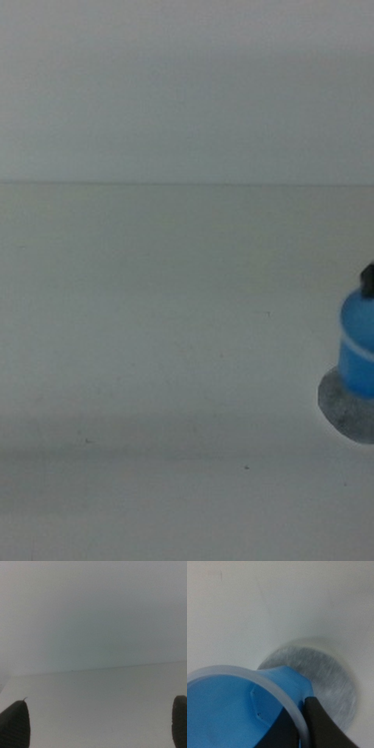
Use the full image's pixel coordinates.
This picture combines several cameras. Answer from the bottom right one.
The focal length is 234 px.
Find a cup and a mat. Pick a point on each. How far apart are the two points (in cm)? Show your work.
Cup: pixel (226, 712), depth ≈ 17.3 cm
Mat: pixel (330, 675), depth ≈ 19.1 cm
Gap in the image plane ≈ 8.4 cm
Depth gap = 19.1 − 17.3 = 1.8 cm
Total distance = √(gap in the image plane² + depth gap²) = √(8.4² + 1.8²) = 8.6 cm
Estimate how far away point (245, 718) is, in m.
0.181
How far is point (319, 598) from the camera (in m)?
0.197
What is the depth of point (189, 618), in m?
0.226
